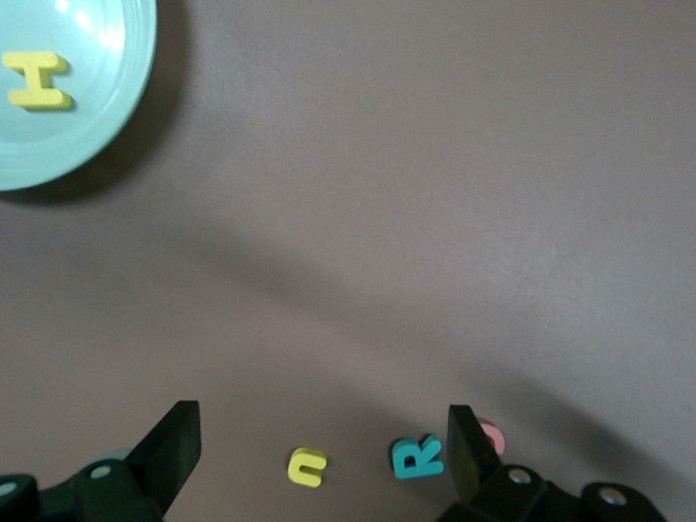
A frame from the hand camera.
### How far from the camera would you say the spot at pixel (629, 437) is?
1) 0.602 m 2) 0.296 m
2

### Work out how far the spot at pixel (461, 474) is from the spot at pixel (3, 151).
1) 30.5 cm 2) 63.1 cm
1

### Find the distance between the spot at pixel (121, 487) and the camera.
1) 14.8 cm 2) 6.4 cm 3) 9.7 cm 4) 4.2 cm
3

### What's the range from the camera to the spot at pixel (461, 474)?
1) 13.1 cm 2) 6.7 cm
1

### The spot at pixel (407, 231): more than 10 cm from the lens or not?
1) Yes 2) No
1

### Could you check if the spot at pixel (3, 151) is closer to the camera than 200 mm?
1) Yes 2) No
2

